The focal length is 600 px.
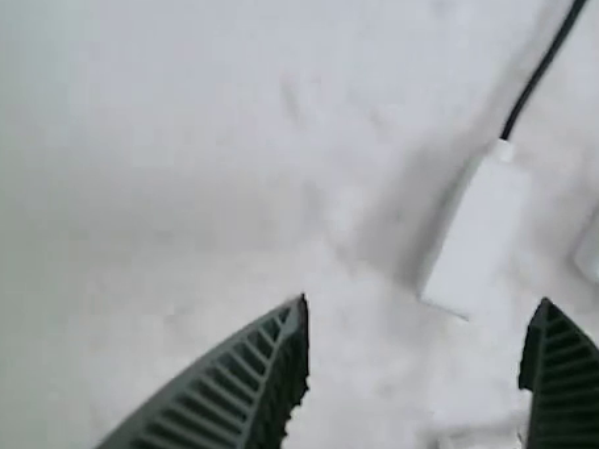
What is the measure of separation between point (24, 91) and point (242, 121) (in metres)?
0.07

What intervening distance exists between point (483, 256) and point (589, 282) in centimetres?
3.5

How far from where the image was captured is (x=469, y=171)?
185mm

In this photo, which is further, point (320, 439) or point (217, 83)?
point (320, 439)

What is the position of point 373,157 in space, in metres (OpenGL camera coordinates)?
(0.024, 0.021, -0.189)

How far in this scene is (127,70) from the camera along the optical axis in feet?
0.64

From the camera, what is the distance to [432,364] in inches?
7.95

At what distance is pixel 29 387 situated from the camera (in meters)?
0.23

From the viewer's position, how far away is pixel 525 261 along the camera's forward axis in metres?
0.19

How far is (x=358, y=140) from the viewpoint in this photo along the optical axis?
0.19m

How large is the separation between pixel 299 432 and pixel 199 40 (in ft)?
0.45

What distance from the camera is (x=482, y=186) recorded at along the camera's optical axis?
183mm

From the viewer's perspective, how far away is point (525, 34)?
0.17 metres

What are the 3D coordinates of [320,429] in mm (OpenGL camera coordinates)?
(8, -72, -214)

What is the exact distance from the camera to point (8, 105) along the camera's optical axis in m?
0.21

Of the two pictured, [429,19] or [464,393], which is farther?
[464,393]

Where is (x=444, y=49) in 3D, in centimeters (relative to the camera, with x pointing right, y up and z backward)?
(4.4, 5.3, -17.9)

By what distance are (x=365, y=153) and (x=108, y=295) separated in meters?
0.10

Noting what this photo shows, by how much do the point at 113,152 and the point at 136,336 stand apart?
6.5cm

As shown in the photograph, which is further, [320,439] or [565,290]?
[320,439]

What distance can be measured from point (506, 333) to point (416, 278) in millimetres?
35
